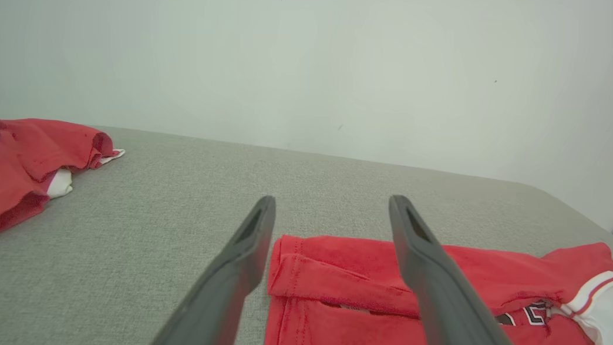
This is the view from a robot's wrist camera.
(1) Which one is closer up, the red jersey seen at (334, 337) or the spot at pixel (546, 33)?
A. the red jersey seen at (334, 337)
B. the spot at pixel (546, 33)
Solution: A. the red jersey seen at (334, 337)
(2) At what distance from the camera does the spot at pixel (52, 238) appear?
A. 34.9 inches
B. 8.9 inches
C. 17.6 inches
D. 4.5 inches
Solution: B. 8.9 inches
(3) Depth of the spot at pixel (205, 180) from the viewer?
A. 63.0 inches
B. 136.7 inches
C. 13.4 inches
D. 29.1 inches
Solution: C. 13.4 inches
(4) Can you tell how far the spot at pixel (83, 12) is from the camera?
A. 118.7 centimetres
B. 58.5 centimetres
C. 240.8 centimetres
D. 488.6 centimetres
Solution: B. 58.5 centimetres
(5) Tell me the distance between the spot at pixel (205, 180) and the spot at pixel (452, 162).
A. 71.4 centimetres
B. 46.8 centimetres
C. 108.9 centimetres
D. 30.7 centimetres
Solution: A. 71.4 centimetres
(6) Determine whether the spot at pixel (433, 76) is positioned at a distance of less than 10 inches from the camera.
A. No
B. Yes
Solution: A. No
